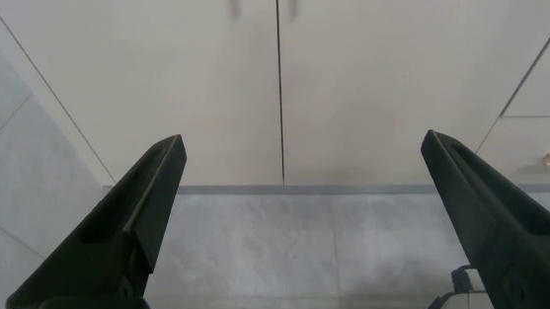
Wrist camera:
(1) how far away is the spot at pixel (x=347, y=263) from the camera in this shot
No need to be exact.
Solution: approximately 28in
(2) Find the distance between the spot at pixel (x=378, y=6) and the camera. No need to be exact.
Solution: approximately 16in
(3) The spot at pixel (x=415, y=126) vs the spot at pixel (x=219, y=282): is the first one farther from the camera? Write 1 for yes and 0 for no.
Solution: 0
